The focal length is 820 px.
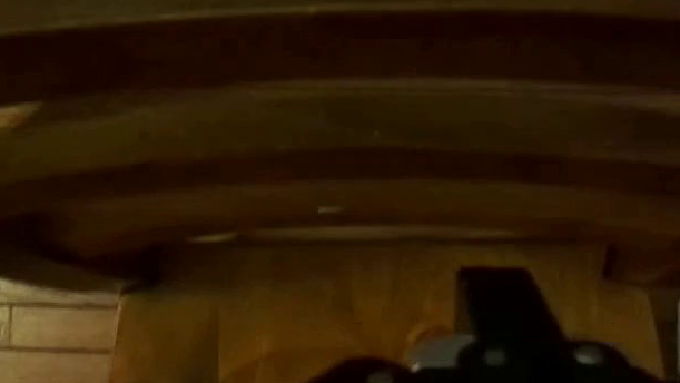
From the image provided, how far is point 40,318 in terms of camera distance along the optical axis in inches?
41.17

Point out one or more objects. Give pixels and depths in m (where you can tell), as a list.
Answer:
- seat (301, 305): 0.561 m
- backrest slats (345, 49)

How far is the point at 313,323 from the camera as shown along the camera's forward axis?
55.8cm

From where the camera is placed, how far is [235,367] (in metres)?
0.559

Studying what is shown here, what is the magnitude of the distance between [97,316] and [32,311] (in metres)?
0.085

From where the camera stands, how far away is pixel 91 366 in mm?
1035

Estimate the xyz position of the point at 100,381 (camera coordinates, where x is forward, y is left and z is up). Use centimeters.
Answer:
(103.2, 30.4, -24.2)

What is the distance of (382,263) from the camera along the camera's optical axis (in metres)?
0.559

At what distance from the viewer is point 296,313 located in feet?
1.838

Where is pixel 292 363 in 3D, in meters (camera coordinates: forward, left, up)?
(0.555, 0.033, -0.118)

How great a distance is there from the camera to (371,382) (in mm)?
117

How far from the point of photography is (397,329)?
21.64 inches
